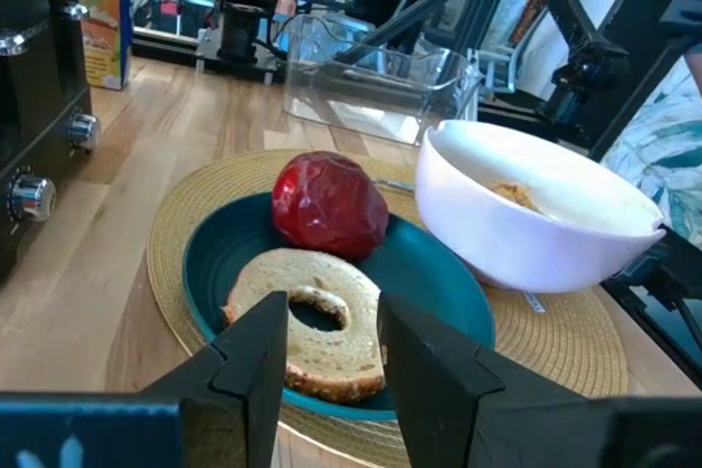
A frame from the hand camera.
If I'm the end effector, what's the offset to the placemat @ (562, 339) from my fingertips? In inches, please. right 7.3 in, down 4.8 in and forward 6.7 in
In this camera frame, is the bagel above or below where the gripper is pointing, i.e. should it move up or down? down
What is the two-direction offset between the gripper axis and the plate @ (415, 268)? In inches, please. right 3.0 in and down 3.1 in
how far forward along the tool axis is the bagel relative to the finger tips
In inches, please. 3.6 in
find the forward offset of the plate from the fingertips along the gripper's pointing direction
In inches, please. 7.9 in
